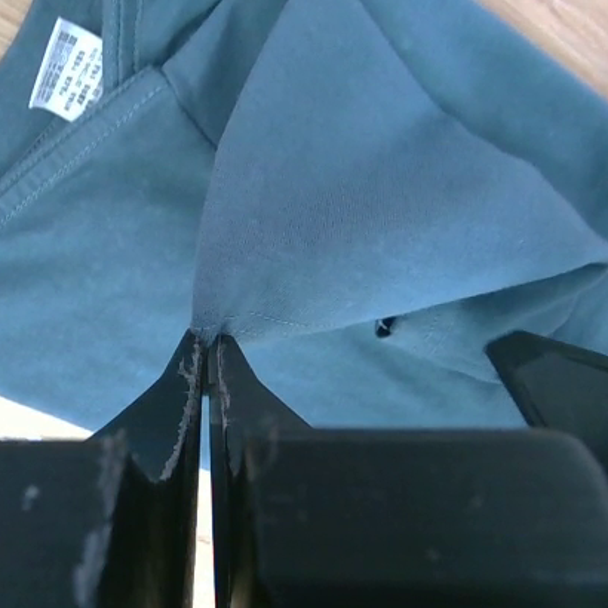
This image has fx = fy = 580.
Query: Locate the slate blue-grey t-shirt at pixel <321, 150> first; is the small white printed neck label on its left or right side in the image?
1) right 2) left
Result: 2)
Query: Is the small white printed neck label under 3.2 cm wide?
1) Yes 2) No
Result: 1)
